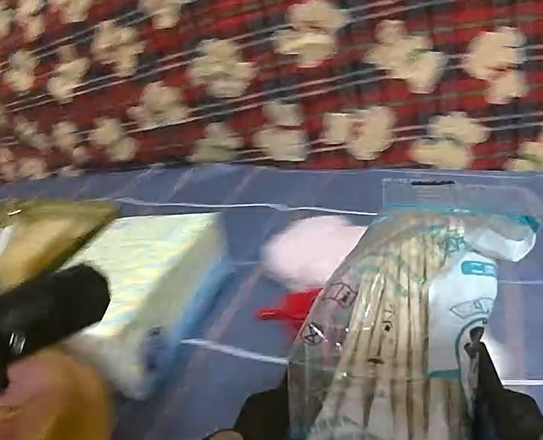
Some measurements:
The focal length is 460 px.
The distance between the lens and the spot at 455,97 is 42.7 cm.
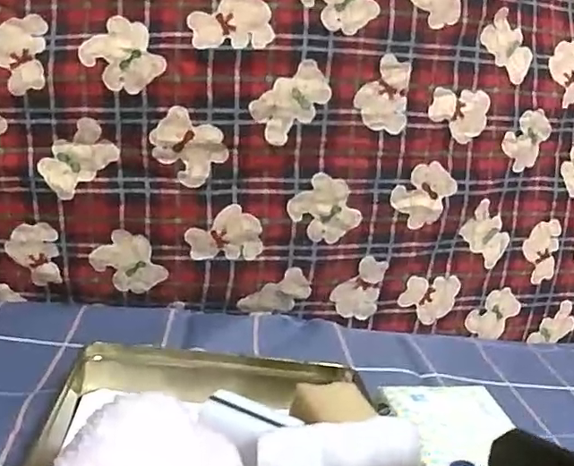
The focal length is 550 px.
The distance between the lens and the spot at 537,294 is 64.1 cm.
